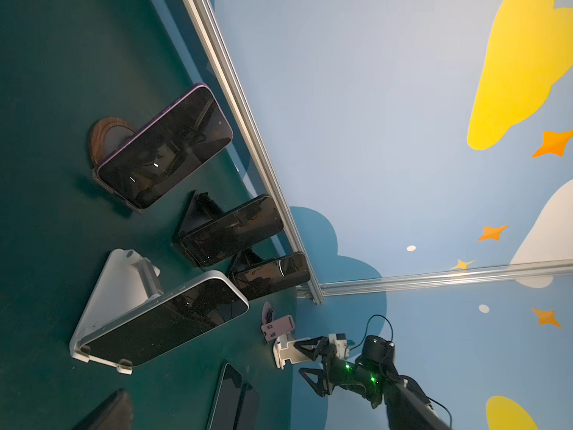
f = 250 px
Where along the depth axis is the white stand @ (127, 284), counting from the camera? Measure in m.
0.281m
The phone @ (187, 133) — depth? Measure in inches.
10.4in
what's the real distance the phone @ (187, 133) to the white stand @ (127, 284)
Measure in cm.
16.7cm
